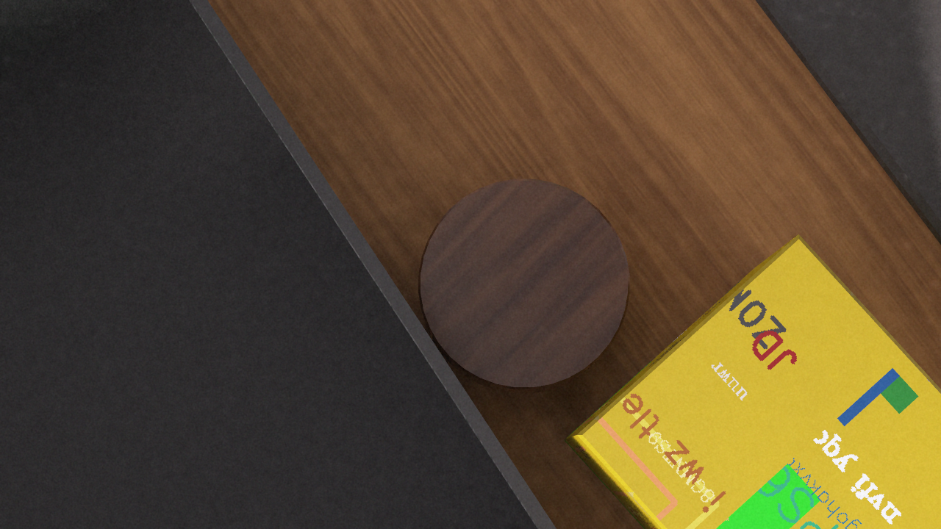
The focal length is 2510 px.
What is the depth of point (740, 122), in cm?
62.9
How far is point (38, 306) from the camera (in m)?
0.623
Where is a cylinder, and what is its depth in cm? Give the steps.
Location: (523, 285)
Edges: (471, 192), (576, 377)
Apparent span = √((576 − 471)² + (377 − 192)²) = 213 px
Physical span ≈ 5.0 cm
Depth = focal length × physical span / apparent span = 2510 × 5.0 / 213 = 58.9 cm
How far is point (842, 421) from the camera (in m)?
0.530
